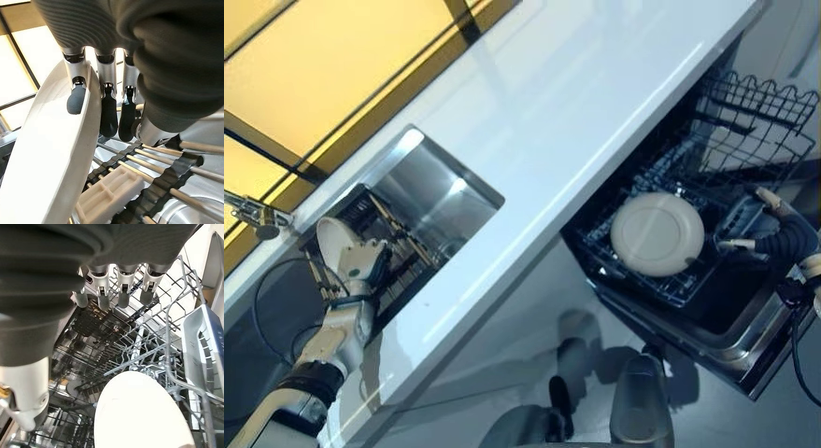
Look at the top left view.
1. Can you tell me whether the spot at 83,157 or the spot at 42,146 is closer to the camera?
Depth-wise, of the spot at 83,157 and the spot at 42,146, the nearer is the spot at 83,157.
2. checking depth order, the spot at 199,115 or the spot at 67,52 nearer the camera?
Weighing the spot at 199,115 against the spot at 67,52 for camera distance, the nearer is the spot at 199,115.
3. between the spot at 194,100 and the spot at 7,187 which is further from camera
Of the pair the spot at 194,100 and the spot at 7,187, the one farther out is the spot at 7,187.
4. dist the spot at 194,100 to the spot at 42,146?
The Euclidean distance from the spot at 194,100 to the spot at 42,146 measures 20.6 cm.
